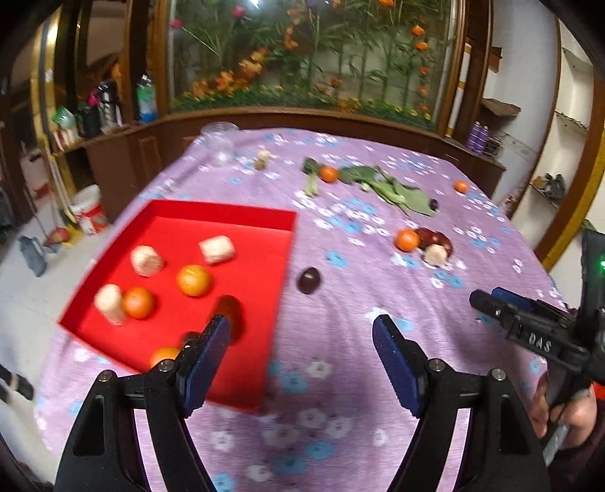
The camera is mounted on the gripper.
Verify: the bench at (378,288) has smaller depth from the camera than the smooth matt red tray at (260,235). (Y/N) Answer: Y
Verify: the point at (247,379) has smaller depth from the camera than the point at (306,242). (Y/N) Answer: Y
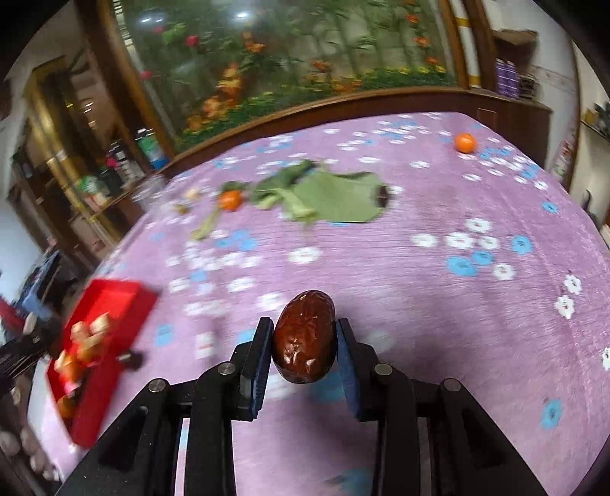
Verify: the purple flowered tablecloth at (477,305) has smaller depth from the camera than the point at (234,418). (Y/N) Answer: N
Verify: the point at (406,269) has smaller depth from the camera than the point at (342,116). (Y/N) Answer: Y
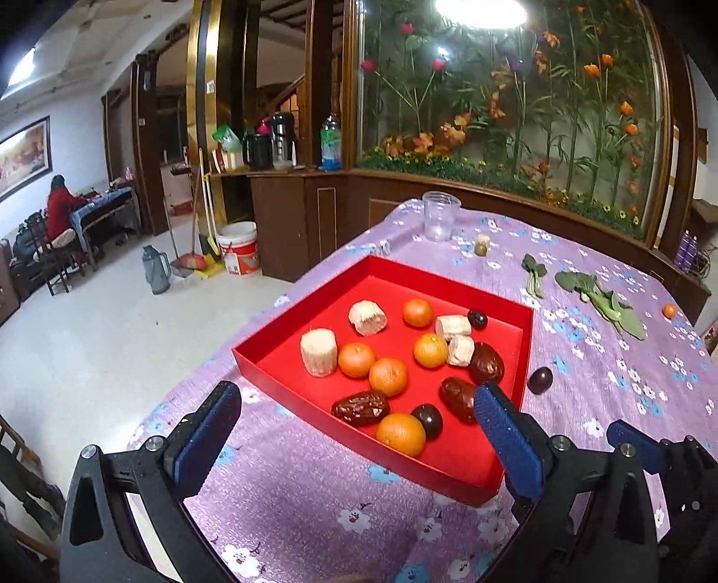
Verify: the worktop at (313,515) has smaller depth from the camera than the broom at (193,255). (Y/N) Answer: Y
Verify: the point at (458,86) has smaller depth from the camera than the white bucket at (237,247). (Y/N) Answer: Y
